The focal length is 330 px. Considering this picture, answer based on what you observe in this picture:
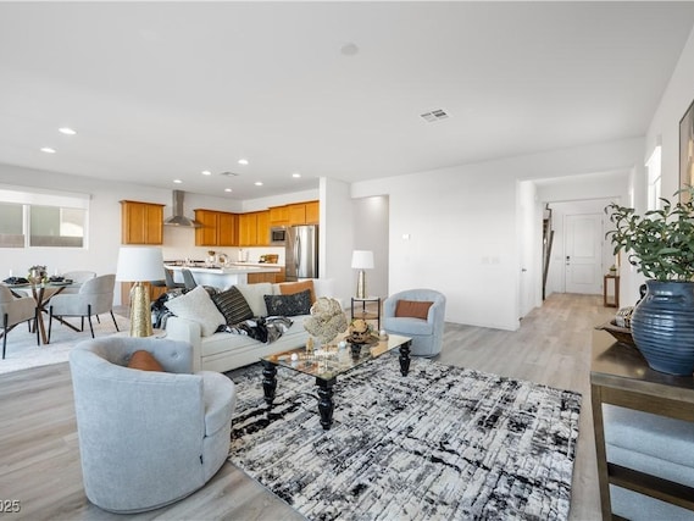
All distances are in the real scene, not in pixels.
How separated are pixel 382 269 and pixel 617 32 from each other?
633 cm

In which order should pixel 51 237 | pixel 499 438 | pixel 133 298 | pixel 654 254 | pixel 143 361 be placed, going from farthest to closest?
pixel 51 237, pixel 133 298, pixel 499 438, pixel 143 361, pixel 654 254

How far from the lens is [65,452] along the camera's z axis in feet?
6.56

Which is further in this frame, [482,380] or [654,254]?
[482,380]

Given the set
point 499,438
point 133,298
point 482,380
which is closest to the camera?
point 499,438

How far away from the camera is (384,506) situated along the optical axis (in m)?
1.59

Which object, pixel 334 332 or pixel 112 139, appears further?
pixel 112 139

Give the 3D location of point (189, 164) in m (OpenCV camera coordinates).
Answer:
(-2.63, -1.61, 5.44)

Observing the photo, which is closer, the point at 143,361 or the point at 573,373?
the point at 143,361

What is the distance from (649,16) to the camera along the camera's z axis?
6.87 feet

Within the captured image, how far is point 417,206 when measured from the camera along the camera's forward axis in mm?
6140

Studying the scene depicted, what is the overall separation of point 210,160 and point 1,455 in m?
4.32

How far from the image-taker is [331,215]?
651 centimetres

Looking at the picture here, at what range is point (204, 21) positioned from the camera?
6.79 feet

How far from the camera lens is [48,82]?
2.79m

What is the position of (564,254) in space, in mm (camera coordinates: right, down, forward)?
(6442, -183, 9854)

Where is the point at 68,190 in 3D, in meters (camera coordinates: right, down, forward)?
(-5.33, -1.33, 6.20)

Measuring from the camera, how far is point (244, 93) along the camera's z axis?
3.03m

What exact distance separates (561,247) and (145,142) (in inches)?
421

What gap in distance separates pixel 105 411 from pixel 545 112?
440 cm

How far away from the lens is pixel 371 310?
7.15 metres

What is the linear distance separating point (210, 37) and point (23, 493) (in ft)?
9.40

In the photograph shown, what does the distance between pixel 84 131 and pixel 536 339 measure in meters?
6.50
